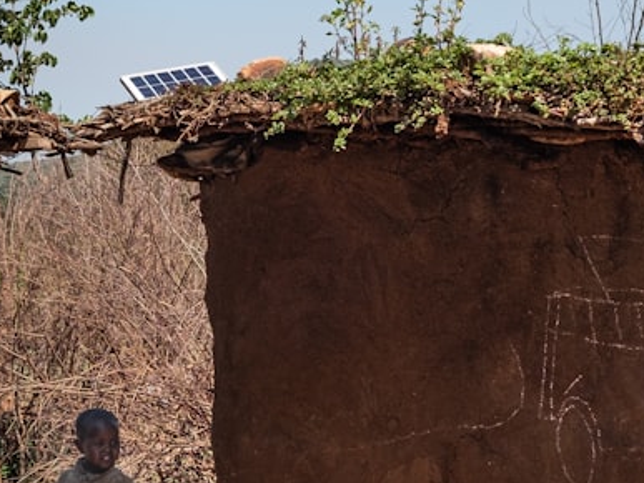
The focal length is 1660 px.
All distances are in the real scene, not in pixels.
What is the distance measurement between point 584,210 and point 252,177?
170 cm

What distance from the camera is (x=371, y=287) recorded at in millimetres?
6804

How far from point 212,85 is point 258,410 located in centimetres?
140

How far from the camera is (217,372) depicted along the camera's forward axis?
24.3 feet

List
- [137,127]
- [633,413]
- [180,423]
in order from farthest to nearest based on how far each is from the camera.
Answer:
[180,423], [137,127], [633,413]

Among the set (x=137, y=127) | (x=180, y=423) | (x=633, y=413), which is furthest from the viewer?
(x=180, y=423)

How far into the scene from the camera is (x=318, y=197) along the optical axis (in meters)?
6.97

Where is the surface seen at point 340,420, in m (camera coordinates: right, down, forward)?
(0.08, 0.74, 6.89)

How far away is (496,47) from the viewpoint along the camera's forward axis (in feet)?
21.4

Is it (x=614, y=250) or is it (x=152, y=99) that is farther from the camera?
(x=152, y=99)

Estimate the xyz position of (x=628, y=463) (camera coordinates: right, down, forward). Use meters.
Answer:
(1.11, 0.81, 5.93)

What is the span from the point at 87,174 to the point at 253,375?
8.29 metres

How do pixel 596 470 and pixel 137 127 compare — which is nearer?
pixel 596 470

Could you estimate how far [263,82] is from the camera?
22.8ft

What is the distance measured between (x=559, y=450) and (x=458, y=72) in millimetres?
1474

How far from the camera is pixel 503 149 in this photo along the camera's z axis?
6283 millimetres

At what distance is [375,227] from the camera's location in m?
6.79

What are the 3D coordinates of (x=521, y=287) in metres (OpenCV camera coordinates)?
(0.76, 0.17, 6.28)

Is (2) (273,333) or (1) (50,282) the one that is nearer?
(2) (273,333)

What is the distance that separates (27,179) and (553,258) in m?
9.95

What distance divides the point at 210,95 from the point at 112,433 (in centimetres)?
159

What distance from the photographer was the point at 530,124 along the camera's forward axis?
602cm

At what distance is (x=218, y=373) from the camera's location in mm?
7388
